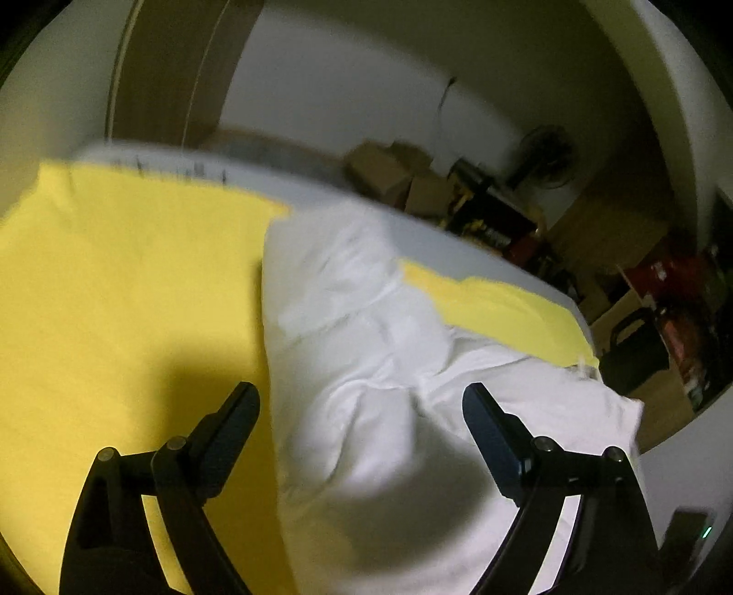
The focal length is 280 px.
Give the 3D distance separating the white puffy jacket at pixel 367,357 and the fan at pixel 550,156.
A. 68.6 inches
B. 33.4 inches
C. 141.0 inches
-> A
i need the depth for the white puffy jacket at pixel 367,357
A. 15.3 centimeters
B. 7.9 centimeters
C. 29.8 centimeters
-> A
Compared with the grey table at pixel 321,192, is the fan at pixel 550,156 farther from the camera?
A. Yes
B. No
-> A
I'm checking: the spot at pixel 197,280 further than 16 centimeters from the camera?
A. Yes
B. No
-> A
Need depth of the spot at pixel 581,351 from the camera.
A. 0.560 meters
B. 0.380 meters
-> A
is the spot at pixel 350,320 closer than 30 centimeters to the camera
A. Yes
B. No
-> A
